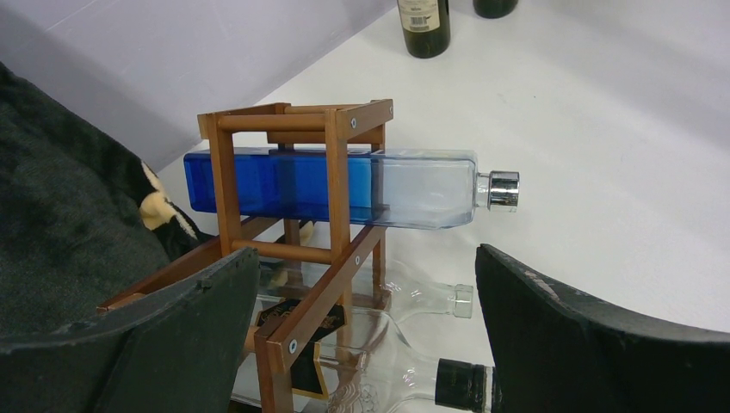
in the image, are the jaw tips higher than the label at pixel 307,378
yes
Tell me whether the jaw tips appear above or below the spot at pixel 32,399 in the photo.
above
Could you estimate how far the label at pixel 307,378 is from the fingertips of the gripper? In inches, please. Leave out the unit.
5.4
